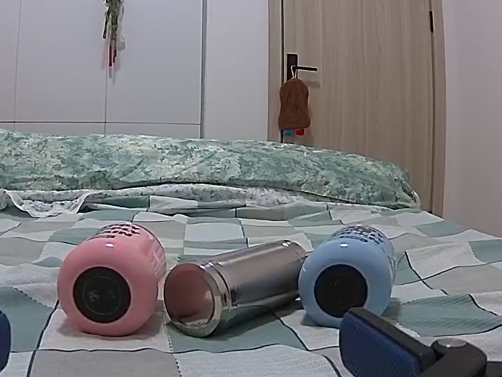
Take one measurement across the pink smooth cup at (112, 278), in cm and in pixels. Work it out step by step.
True span ≈ 8.0 cm
Endpoints: (61, 264), (157, 291)
Apparent span = √((157 − 61)² + (291 − 264)²) = 100 px
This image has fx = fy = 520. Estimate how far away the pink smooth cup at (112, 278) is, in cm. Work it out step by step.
Depth = focal length × true span / apparent span = 520 × 8.0 / 100 = 41.6 cm
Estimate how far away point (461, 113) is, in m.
2.294
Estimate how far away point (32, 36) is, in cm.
231.2
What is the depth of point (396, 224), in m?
0.900
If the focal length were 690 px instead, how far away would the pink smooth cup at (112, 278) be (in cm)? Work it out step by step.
Depth = focal length × true span / apparent span = 690 × 8.0 / 100 = 55.2 cm
